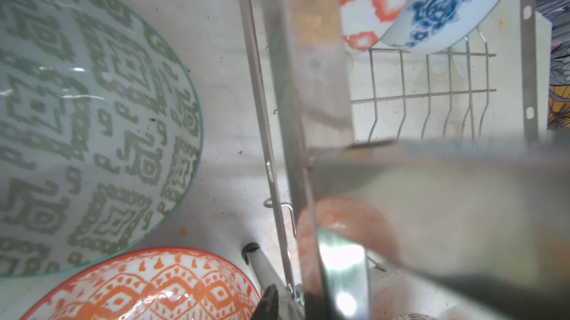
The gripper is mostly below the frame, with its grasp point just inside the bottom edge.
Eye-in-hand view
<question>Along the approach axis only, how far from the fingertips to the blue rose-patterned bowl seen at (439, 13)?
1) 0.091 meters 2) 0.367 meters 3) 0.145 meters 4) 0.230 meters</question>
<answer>1</answer>
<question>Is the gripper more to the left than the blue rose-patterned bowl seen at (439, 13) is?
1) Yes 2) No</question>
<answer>1</answer>
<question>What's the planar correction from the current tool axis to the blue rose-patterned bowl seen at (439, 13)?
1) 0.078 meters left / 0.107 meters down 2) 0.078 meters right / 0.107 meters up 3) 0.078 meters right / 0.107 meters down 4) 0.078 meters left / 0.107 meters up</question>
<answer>2</answer>
